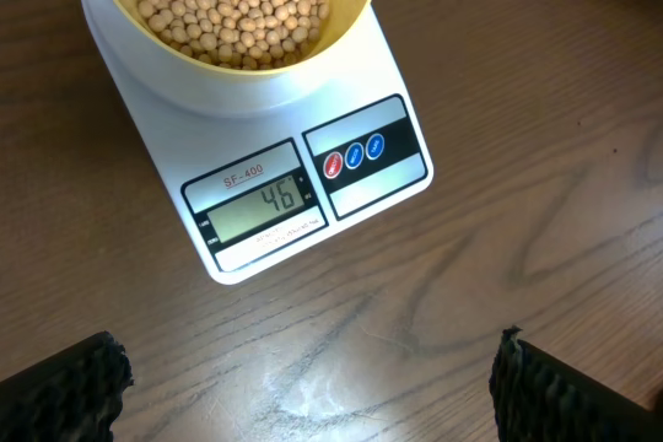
### How far would my fingertips travel in a straight line to get to the white scale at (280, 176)?
14.3 cm

